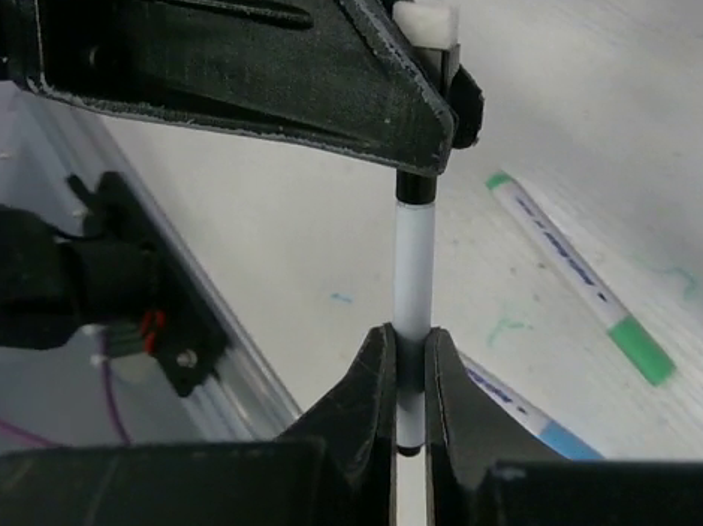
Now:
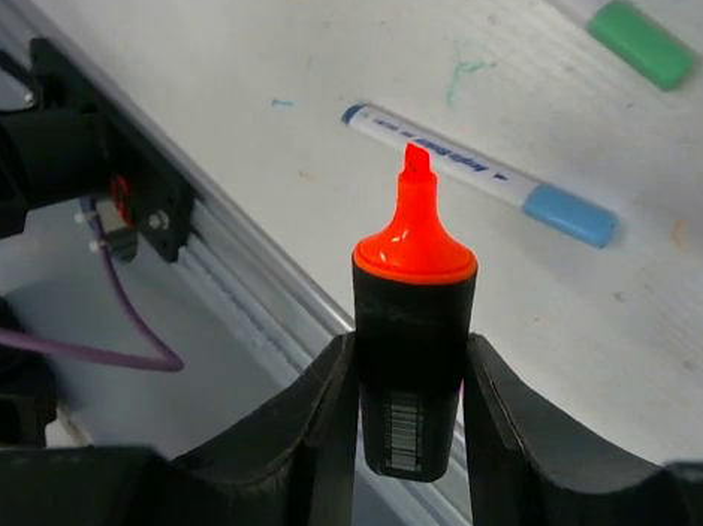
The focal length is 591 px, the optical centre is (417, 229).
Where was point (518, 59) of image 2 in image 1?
[550, 330]
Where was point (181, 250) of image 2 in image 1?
[197, 388]
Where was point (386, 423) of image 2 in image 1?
out of view
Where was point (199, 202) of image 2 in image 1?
[230, 351]
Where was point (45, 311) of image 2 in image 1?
out of view
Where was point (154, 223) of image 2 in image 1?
[182, 360]
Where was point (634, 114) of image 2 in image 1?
[628, 392]
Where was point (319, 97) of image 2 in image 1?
[378, 305]
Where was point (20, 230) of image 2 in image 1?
[63, 343]
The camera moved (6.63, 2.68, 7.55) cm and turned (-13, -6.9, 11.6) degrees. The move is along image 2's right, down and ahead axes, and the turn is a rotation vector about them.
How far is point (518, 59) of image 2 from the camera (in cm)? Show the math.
Same point in image 1: (550, 330)
Lens distortion: small
With the camera's turn undone = (550, 330) rotated by (13, 6.9, -11.6) degrees = (630, 160)
Parallax in x = 630 - 518 = 112 px
Pixels from centre = 630 - 417 = 213 px
Depth = (focal length * move right - pixels from centre * move ahead) / parallax = (591 * 6.63 - 213 * 7.55) / 112 = (3918.33 - 1608.15) / 112 = 2310.18 / 112 = 20.6 cm
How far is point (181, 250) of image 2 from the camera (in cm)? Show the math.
Same point in image 1: (197, 388)
Lens distortion: small
With the camera's turn undone = (197, 388) rotated by (13, 6.9, -11.6) degrees = (302, 279)
Parallax in x = 302 - 181 = 121 px
Pixels from centre = 302 - 417 = -115 px
Depth = (focal length * move right - pixels from centre * move ahead) / parallax = (591 * 6.63 - (-115) * 7.55) / 121 = (3918.33 - (-868.25)) / 121 = 4786.58 / 121 = 39.6 cm
